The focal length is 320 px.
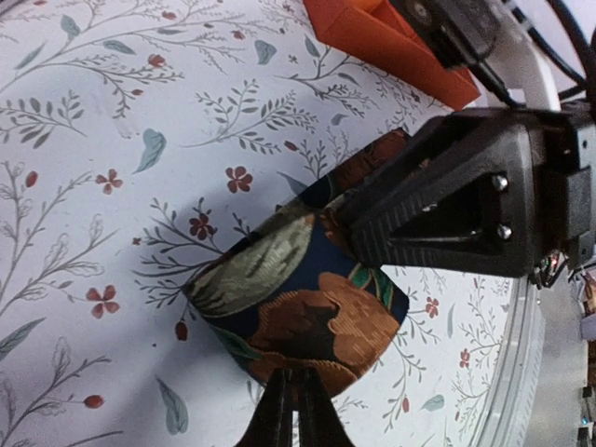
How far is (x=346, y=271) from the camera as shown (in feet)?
0.36

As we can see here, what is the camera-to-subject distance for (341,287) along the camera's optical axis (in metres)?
0.10

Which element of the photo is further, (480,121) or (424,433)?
(424,433)

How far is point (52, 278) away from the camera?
0.334 feet

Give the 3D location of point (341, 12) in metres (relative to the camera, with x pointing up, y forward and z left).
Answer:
(0.187, 0.245, -0.042)

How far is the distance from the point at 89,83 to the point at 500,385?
0.41m

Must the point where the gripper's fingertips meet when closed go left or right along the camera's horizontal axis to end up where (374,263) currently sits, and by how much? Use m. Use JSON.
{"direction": "right", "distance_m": 0.031}

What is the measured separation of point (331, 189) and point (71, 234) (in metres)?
0.15

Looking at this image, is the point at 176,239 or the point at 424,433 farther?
the point at 424,433

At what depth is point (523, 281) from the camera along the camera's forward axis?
0.35 m

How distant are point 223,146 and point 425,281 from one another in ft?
0.57

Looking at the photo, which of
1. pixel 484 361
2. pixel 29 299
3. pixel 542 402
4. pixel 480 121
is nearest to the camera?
pixel 29 299

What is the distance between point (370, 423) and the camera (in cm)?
15.5

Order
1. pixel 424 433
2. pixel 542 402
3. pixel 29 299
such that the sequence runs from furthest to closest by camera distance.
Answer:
pixel 542 402, pixel 424 433, pixel 29 299

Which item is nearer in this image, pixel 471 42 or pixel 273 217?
pixel 471 42

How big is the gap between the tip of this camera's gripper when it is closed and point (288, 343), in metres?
0.01

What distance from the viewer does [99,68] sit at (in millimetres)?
143

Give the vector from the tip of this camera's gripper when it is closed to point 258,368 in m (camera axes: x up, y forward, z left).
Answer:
(0.001, 0.006, 0.013)

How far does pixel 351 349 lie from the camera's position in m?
0.10

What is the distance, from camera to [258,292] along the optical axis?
0.10 metres

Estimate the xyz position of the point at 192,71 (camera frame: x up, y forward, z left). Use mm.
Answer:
(93, 178, 65)

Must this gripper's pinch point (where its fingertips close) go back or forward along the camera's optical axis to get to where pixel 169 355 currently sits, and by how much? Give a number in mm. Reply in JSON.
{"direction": "forward", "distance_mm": 24}

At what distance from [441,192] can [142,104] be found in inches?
6.01

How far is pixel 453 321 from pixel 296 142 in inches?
7.42

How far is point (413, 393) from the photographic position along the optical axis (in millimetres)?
180

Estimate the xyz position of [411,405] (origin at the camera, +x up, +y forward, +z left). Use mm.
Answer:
(-123, 176, -76)

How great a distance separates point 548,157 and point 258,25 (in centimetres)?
23.5
